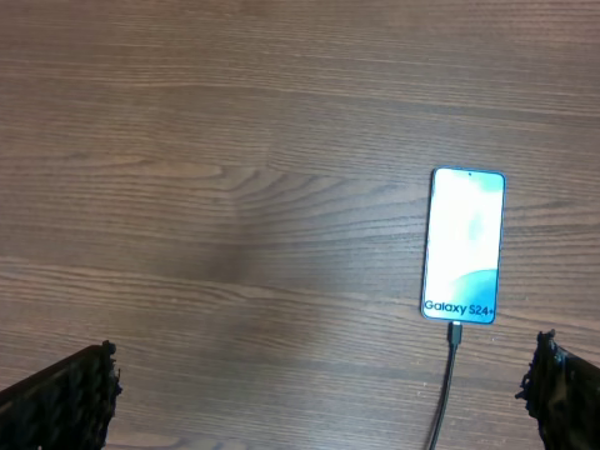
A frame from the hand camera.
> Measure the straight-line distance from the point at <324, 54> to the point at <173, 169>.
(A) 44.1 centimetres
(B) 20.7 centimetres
(B) 20.7 centimetres
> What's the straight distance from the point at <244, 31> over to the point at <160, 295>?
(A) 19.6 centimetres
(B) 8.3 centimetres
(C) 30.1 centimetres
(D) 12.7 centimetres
(C) 30.1 centimetres
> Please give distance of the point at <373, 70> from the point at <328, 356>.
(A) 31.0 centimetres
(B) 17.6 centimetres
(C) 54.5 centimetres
(A) 31.0 centimetres
